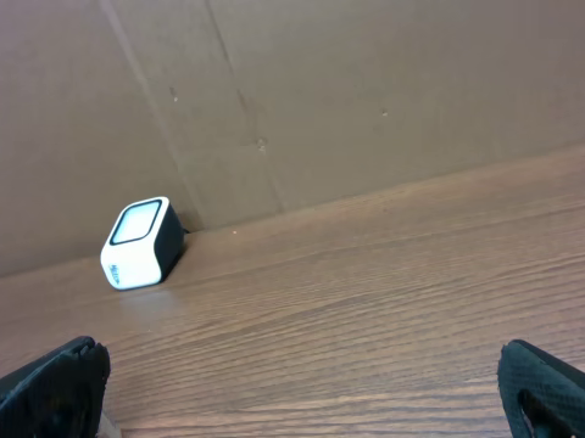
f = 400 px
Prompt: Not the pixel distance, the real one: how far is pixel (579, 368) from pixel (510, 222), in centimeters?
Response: 20.6

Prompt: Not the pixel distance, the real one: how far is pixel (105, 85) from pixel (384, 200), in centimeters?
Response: 45.8

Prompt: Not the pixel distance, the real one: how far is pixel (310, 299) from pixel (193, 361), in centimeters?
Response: 13.4

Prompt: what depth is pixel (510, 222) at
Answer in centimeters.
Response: 43.4

